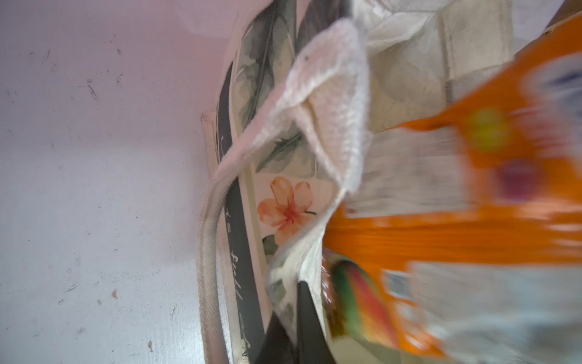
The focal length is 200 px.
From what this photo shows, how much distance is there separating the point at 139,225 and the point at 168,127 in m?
0.109

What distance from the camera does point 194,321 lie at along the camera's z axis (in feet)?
0.780

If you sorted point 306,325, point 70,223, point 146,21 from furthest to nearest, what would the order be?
point 146,21 > point 70,223 > point 306,325

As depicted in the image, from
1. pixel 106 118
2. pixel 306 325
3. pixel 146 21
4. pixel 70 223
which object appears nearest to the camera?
pixel 306 325

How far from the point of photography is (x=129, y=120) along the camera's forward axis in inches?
8.98

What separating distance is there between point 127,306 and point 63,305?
0.050 meters

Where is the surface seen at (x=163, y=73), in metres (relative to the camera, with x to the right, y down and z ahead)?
(-0.158, -0.121, 0.249)

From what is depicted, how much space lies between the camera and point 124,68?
23.1cm

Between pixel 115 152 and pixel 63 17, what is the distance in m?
0.140

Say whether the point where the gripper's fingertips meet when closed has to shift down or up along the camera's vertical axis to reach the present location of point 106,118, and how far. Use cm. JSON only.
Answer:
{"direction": "up", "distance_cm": 11.2}

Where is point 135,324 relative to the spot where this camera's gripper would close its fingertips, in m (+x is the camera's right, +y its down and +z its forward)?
(-0.165, 0.092, 0.120)

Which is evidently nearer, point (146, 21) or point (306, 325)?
point (306, 325)

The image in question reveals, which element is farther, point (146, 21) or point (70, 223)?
point (146, 21)

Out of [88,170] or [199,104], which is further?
[199,104]

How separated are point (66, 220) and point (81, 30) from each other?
7.40 inches

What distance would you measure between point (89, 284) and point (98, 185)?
92mm

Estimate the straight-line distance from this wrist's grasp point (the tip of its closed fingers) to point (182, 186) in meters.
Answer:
0.206

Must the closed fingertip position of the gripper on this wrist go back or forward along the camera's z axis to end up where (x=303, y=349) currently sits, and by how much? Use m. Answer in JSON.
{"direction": "back", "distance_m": 0.035}

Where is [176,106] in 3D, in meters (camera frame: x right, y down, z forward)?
(-0.144, -0.084, 0.251)

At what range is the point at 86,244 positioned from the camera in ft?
0.665

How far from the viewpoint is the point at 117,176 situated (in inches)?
8.59

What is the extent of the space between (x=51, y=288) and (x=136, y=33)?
10.41 inches

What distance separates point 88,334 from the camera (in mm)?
197

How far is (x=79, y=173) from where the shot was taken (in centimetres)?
20.5

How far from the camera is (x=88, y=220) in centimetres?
20.5

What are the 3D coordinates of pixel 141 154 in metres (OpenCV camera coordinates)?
(-0.171, -0.026, 0.230)

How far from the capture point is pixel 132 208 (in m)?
0.222
